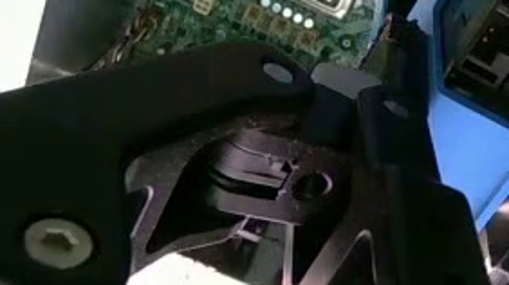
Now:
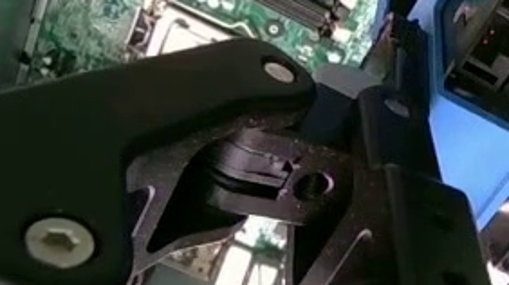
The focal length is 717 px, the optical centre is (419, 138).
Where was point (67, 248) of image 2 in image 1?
on the gripper
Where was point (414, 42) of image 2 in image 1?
on the gripper
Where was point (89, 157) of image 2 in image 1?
on the gripper
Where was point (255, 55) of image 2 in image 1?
on the gripper
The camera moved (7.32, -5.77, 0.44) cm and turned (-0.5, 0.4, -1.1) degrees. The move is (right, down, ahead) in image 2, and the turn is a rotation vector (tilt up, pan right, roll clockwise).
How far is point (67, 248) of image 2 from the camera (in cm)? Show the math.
Same point in image 1: it moves with the camera, so can't triangulate
Estimated depth ≈ 6.6 cm
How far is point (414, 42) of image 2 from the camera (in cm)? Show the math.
Same point in image 1: it moves with the camera, so can't triangulate
Estimated depth ≈ 15.0 cm
